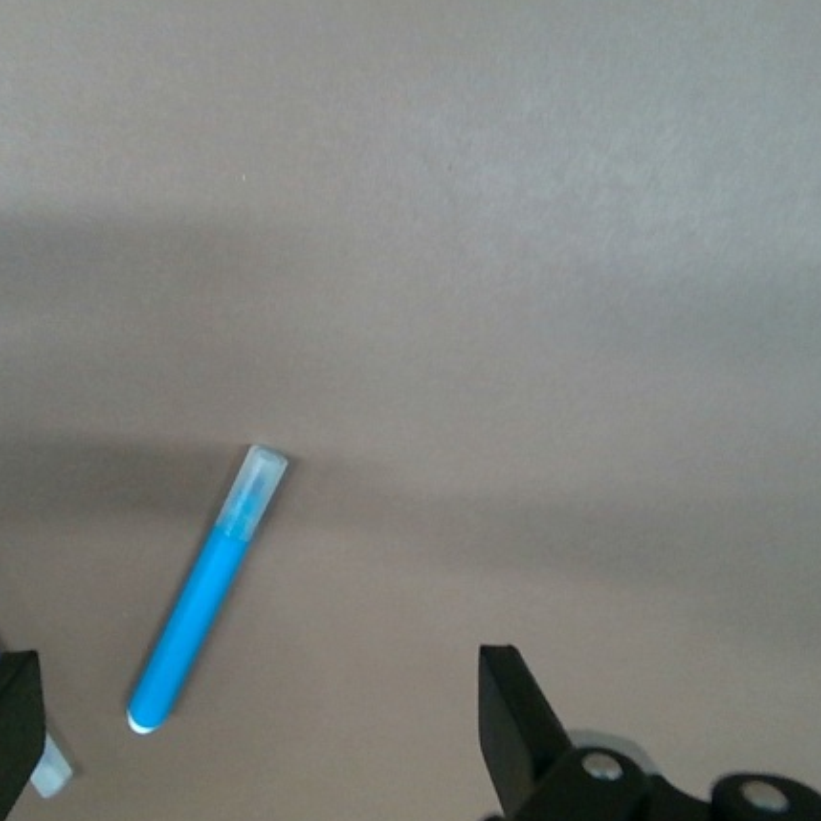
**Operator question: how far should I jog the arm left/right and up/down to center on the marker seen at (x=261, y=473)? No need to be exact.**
left by 7 millimeters / up by 14 millimeters

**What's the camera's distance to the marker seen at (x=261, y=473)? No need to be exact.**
284 millimeters

